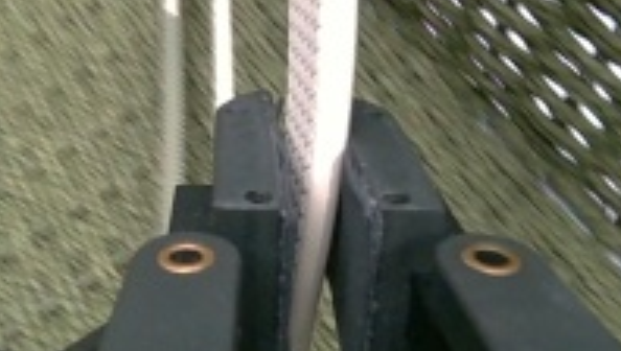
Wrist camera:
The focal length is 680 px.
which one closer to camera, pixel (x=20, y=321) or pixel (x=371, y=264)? Pixel (x=371, y=264).
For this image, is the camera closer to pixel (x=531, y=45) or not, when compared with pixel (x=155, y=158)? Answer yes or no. Yes.
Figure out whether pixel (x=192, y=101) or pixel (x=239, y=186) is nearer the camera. Pixel (x=239, y=186).
